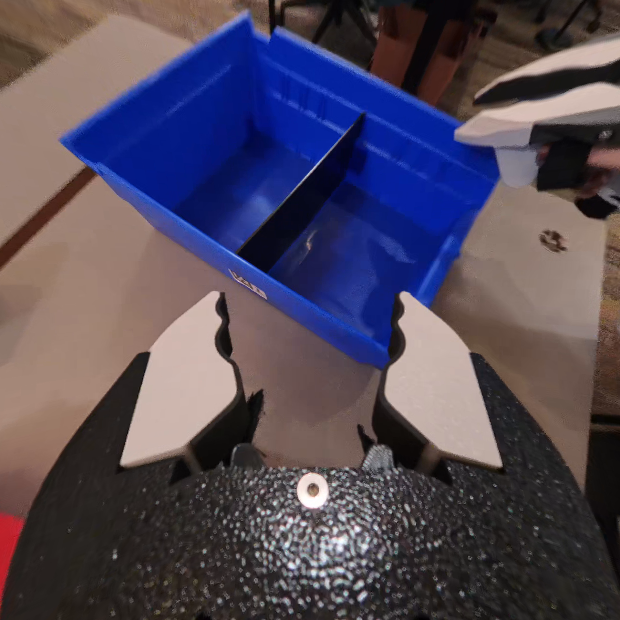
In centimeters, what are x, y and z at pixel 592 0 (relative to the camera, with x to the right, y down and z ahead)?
(199.5, -218.2, 183.6)

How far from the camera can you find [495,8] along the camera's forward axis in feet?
6.083

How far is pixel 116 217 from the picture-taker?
282mm

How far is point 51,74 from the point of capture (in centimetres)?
34.0

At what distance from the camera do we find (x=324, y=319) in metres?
0.174

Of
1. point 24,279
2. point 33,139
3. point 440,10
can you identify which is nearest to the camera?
point 24,279

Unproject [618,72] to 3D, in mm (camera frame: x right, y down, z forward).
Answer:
(200, -154, 169)

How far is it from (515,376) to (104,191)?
0.481 metres

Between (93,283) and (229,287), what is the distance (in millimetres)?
131

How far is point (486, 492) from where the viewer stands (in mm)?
53

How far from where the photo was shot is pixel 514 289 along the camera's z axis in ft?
0.969

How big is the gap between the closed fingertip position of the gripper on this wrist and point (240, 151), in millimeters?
274

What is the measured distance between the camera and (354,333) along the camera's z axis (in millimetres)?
164

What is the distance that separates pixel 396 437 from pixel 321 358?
0.184 m

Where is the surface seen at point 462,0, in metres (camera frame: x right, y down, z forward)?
(0.705, -1.432, 1.205)

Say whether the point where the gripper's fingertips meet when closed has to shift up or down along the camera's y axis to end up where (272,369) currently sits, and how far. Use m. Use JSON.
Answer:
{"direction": "down", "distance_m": 0.066}

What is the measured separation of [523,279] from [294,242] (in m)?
0.267

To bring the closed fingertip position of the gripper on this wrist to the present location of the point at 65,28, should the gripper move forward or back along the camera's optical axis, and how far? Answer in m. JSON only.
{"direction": "forward", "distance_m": 1.263}

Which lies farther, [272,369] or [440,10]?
[440,10]

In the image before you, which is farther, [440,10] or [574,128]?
[440,10]

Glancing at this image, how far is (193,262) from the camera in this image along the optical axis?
0.896 feet

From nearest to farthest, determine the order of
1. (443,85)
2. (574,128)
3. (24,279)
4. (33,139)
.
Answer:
(574,128) < (24,279) < (33,139) < (443,85)

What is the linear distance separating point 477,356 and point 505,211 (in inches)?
13.48

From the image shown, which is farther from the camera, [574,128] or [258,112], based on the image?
[258,112]

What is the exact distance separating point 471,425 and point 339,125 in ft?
1.008

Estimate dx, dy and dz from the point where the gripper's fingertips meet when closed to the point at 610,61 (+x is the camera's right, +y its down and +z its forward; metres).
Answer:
(0.191, -0.149, 0.022)

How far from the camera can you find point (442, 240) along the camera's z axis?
0.306 metres
